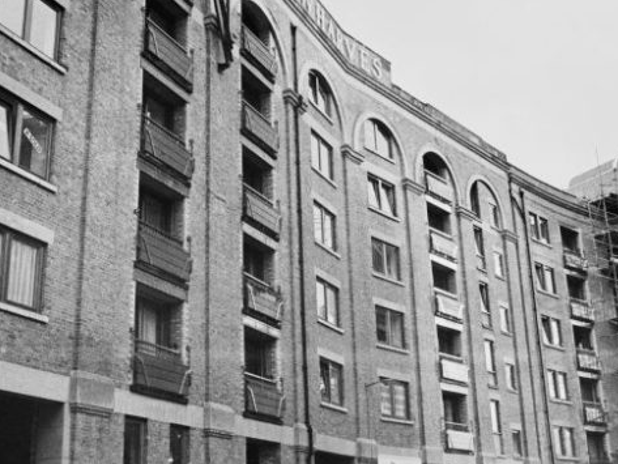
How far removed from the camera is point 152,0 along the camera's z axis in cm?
2546

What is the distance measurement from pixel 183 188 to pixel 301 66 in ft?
37.8

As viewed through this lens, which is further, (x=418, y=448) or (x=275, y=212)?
(x=418, y=448)

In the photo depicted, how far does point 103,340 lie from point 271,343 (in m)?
9.09

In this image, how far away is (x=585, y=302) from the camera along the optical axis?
169 ft

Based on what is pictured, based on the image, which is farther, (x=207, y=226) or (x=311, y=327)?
(x=311, y=327)

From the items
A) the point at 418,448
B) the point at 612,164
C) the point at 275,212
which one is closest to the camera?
the point at 275,212

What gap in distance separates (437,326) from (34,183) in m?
24.0

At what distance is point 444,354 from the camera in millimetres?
38425

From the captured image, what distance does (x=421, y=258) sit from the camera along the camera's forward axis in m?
38.4

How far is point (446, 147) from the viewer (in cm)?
4333

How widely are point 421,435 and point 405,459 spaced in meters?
1.94

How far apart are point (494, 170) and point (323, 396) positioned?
71.3 feet

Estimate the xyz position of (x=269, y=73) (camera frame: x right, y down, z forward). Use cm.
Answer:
(-141, -564, 3088)

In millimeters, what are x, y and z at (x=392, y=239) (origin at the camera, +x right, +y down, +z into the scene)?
(3525, 325, 37189)

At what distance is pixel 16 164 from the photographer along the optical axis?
1793 centimetres

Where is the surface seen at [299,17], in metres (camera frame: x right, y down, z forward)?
(-0.37, -8.42, 34.04)

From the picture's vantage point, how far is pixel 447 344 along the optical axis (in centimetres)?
4007

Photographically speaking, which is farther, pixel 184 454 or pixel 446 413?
pixel 446 413

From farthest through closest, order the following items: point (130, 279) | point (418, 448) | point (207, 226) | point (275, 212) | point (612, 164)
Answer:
point (612, 164), point (418, 448), point (275, 212), point (207, 226), point (130, 279)

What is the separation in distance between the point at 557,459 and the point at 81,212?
110 feet

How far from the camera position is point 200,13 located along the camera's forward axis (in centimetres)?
2692

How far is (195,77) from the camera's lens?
25747 mm
